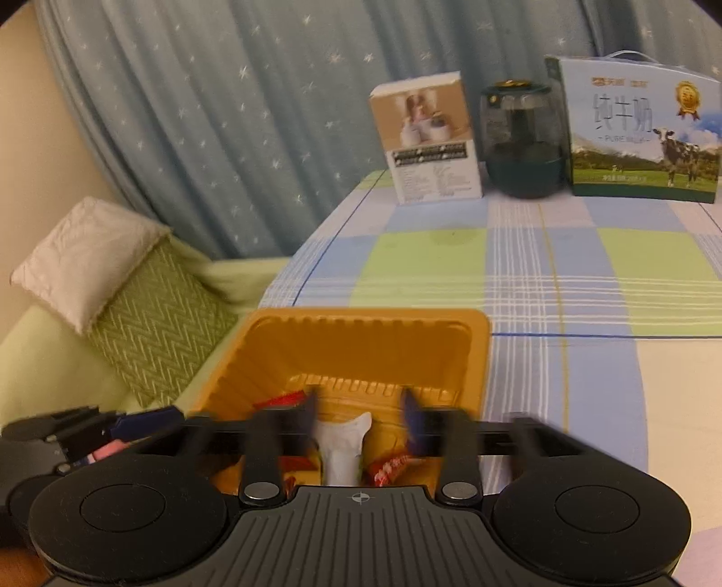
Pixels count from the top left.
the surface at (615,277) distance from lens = 0.275 m
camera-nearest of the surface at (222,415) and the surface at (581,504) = The surface at (581,504)
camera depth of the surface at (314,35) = 0.523 m
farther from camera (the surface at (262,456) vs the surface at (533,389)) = The surface at (533,389)
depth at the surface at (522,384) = 0.241 m
